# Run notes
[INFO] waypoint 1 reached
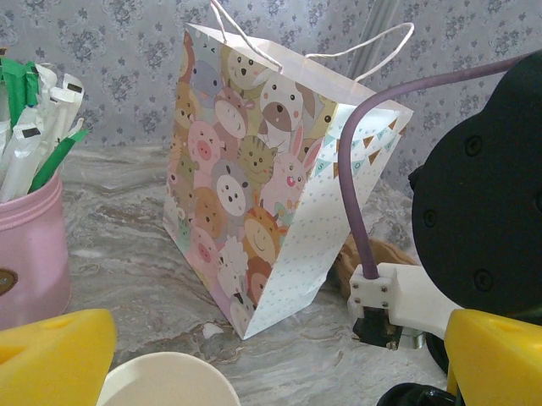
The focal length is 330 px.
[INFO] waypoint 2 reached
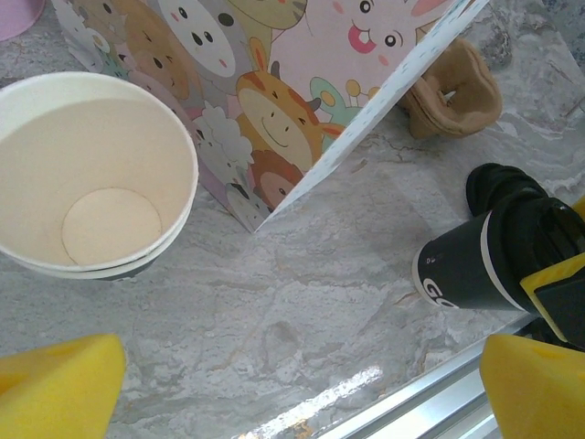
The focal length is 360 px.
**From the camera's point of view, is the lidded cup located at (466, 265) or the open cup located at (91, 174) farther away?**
The lidded cup, by depth.

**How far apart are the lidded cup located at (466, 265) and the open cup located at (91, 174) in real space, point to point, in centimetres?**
About 26.4 cm.

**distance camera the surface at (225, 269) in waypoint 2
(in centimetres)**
27.9 cm or so.

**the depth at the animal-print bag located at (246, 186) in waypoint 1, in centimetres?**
Approximately 31.8 cm.

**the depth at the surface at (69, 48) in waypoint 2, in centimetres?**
Close to 28.4 cm.

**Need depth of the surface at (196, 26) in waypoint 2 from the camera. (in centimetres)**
Its depth is about 17.1 cm.

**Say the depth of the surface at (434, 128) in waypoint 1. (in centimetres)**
About 79.3 cm.

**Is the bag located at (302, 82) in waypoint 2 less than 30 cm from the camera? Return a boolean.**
True

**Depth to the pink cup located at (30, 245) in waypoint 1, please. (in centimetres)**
The camera is 25.5 cm from the pink cup located at (30, 245) in waypoint 1.

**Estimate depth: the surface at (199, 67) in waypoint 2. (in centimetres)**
I'd estimate 19.2 cm.

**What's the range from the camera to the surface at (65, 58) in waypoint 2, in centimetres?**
Its depth is about 28.4 cm.

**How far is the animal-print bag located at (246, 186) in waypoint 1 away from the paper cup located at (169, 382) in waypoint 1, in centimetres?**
Around 17.4 cm, point to point.

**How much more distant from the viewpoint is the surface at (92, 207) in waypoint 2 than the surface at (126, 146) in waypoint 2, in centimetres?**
Roughly 3.6 cm.

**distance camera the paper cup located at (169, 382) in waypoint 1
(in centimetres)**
Approximately 20.8 cm.

